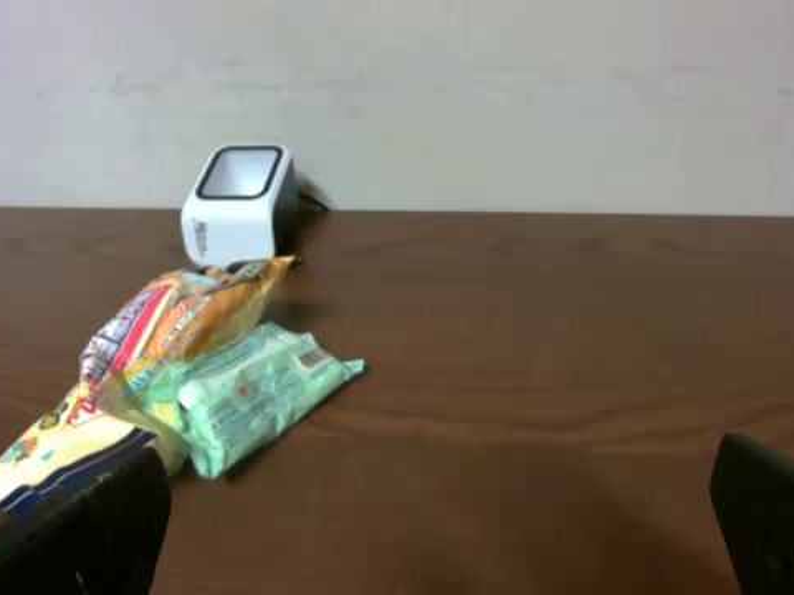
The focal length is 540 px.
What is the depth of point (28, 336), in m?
0.425
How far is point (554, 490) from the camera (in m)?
0.286
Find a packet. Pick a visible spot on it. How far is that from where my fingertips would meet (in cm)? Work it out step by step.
Where the fingertips would meet: pixel (427, 492), depth ≈ 9.5 cm
Packet: pixel (247, 389), depth ≈ 31.2 cm
Forward = object depth − fingertip depth = 31.2 − 9.5 = 21.7 cm
Right of the fingertips ≈ -10.5 cm
Down from the fingertips ≈ 2.0 cm
Distance = √(forward² + right² + down²) = √(21.7² + (-10.5)² + 2.0²) = 24.2 cm
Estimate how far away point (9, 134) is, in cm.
61.9
